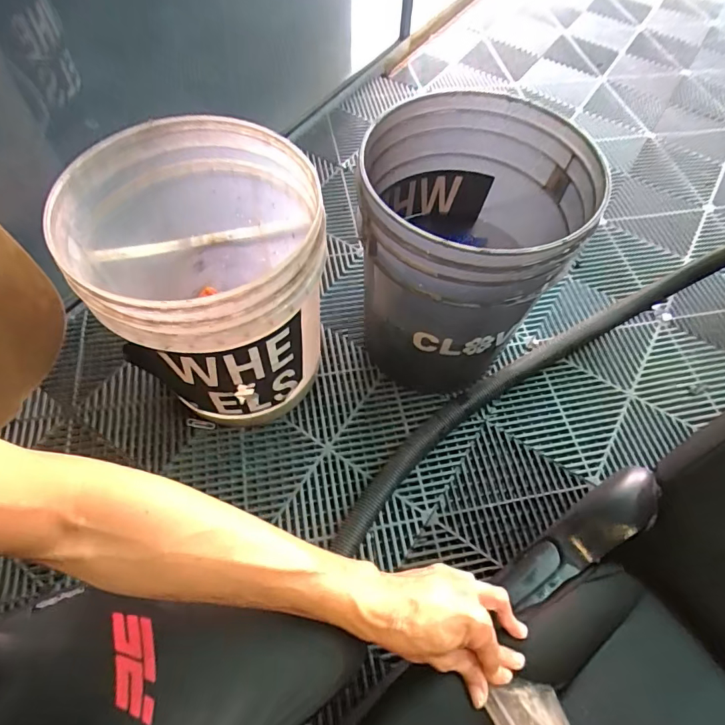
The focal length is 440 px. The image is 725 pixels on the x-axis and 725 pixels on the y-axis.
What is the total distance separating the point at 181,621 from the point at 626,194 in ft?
3.894

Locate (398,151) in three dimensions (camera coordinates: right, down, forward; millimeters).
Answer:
(53, -316, 663)

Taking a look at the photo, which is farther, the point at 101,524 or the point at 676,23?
the point at 676,23

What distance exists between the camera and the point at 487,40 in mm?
1278

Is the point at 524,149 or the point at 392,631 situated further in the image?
the point at 524,149

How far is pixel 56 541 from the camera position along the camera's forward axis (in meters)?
0.288

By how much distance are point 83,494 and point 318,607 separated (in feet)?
0.638

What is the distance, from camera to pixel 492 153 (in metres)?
0.673

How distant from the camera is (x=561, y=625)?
44.6 centimetres

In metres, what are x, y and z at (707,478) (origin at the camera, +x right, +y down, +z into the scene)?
(0.328, 0.111, 0.422)

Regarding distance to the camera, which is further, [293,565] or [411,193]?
[411,193]

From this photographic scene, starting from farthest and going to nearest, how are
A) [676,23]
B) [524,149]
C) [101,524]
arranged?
[676,23]
[524,149]
[101,524]

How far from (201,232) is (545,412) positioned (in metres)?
0.678

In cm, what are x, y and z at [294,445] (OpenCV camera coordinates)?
(-11.8, 14.4, 76.8)

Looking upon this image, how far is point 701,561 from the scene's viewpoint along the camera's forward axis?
0.439m

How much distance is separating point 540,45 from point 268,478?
1451mm

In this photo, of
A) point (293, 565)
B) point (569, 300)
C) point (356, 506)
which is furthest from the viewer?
point (569, 300)

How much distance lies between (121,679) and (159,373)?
35.7cm

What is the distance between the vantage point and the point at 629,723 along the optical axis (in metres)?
0.410

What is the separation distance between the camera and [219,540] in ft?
1.094

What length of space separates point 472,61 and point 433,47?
14.0cm

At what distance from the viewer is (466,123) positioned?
2.121 ft

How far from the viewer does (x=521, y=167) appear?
665 mm
